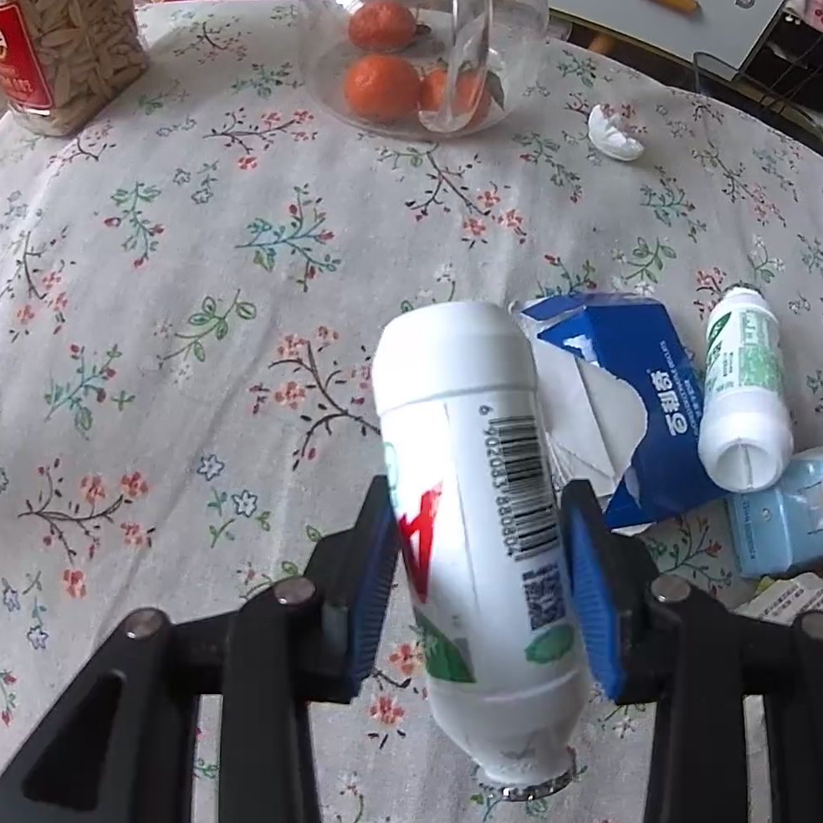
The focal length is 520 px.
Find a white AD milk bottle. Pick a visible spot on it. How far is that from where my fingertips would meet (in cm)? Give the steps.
Where the fingertips would meet: at (478, 500), depth ~ 13.1 cm
White AD milk bottle: at (457, 384), depth ~ 10.1 cm
Ahead = object depth - fingertip depth = 10.1 - 13.1 = -3.0 cm
Right of the fingertips ~ -0.4 cm
Down from the fingertips ~ -3.1 cm
Distance = sqrt(ahead**2 + right**2 + down**2) = sqrt((-3.0)**2 + (-0.4)**2 + (-3.1)**2) = 4.3 cm
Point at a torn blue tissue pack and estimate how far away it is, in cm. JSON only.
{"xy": [625, 392], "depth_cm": 19.7}
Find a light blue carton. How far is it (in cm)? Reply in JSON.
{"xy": [792, 509], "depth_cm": 17.4}
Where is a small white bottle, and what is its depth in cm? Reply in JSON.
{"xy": [742, 392], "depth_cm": 17.3}
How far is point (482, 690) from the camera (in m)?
0.088
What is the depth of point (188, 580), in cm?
14.2
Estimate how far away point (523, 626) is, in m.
0.090
